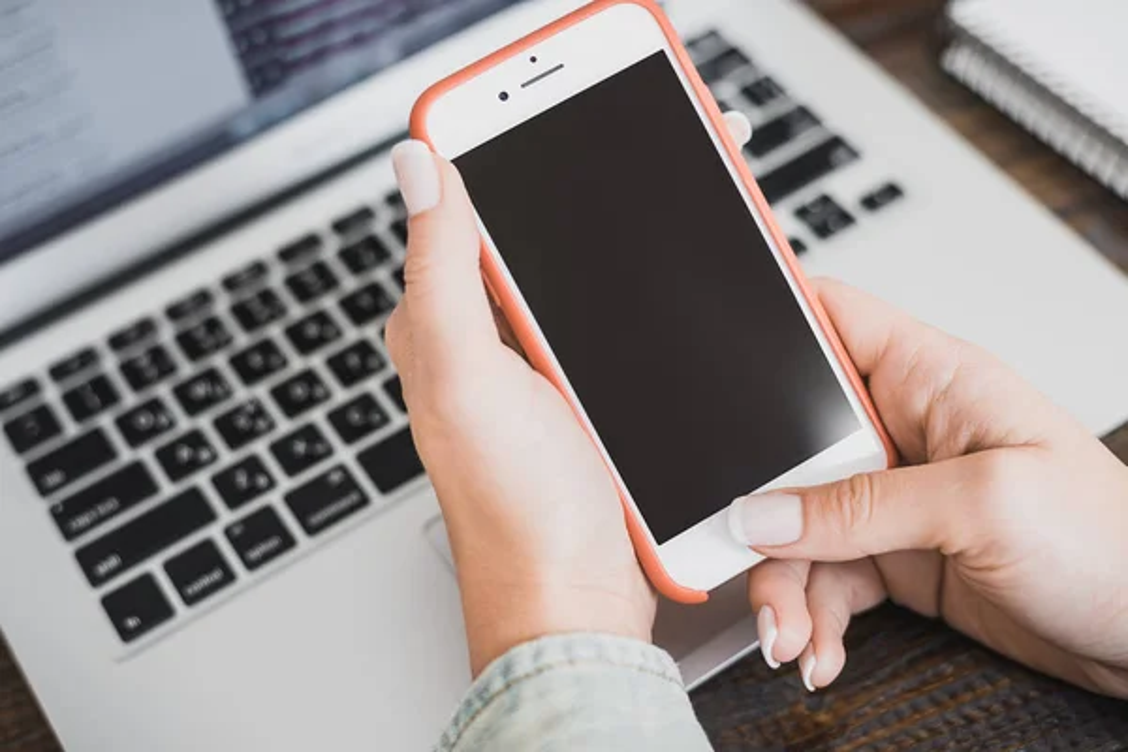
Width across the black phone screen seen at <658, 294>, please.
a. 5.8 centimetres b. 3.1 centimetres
a. 5.8 centimetres
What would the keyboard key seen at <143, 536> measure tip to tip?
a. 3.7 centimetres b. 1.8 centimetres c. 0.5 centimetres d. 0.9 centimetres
a. 3.7 centimetres
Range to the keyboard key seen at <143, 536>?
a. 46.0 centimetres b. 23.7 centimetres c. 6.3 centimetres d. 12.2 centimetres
a. 46.0 centimetres
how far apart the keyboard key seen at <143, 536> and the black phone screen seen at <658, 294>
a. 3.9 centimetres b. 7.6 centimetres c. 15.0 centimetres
c. 15.0 centimetres
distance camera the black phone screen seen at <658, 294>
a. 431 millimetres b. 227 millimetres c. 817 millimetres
a. 431 millimetres
